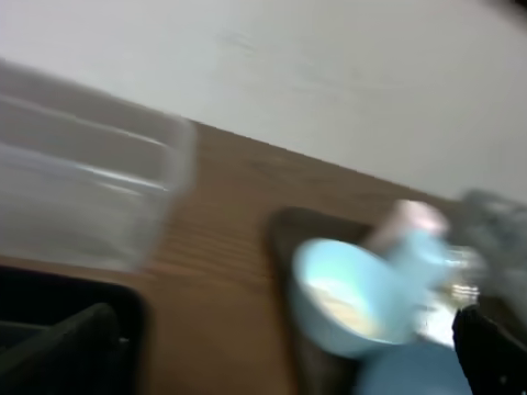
Prompt: Can you estimate how wide the pale-blue round cup @ column 332, row 261 actually is in millimeters? Number only.
Response: 121

Prompt: The pale-blue round cup @ column 332, row 261 — depth in millimeters? Number only.
Response: 381

